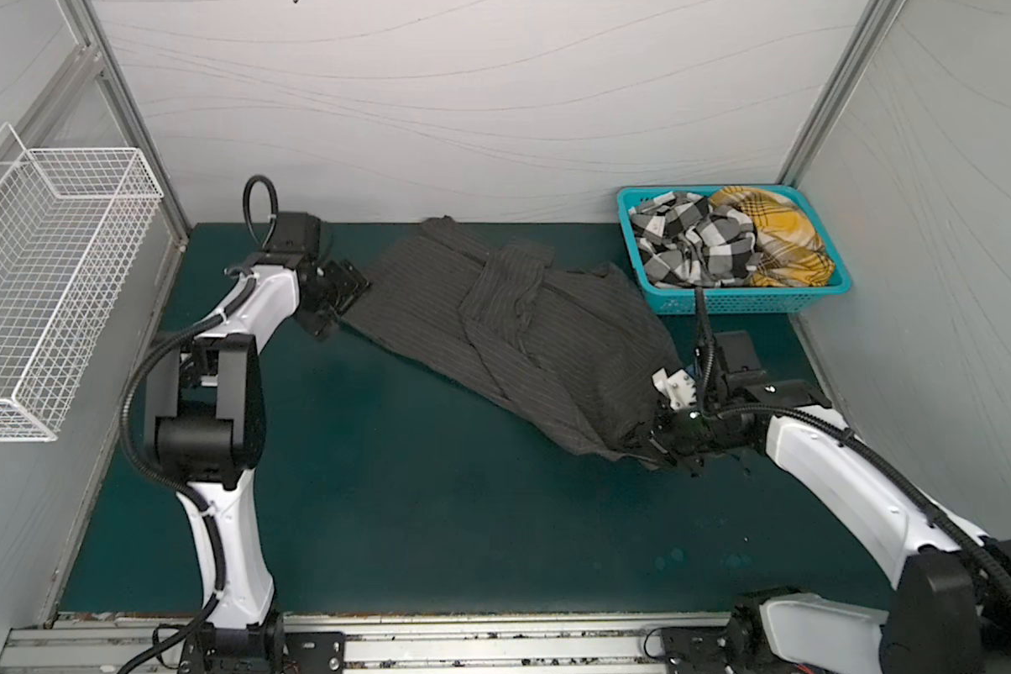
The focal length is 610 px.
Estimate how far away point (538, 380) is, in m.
1.000
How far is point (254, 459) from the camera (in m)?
0.569
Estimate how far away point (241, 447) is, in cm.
54.6
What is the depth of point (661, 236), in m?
1.140
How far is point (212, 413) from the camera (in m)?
0.558
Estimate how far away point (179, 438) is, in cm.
54.4
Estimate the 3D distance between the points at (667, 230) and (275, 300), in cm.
75.9
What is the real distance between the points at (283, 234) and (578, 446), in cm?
50.0
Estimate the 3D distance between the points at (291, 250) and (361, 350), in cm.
29.9
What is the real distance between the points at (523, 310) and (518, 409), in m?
0.189
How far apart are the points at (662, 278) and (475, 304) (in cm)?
33.3
